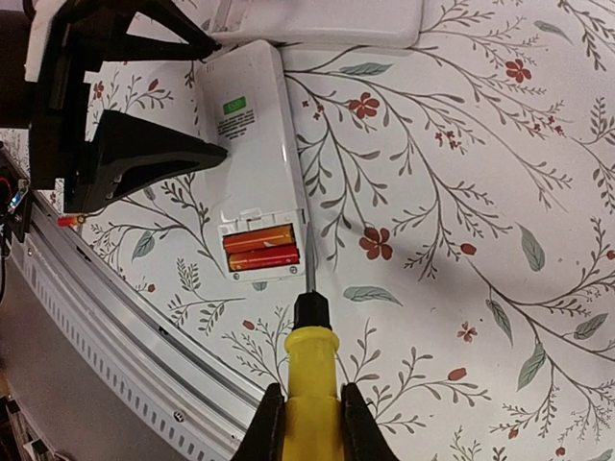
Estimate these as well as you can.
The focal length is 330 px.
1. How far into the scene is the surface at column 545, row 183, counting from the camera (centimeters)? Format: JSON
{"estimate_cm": 13.6}
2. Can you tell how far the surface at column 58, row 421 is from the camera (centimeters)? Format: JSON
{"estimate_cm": 33.2}
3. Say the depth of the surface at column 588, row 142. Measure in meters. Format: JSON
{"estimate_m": 0.125}
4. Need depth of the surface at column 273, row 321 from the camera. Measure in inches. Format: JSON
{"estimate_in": 7.6}
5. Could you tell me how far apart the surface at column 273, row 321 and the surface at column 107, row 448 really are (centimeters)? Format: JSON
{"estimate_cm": 31.9}
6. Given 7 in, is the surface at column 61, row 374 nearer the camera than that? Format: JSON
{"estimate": false}
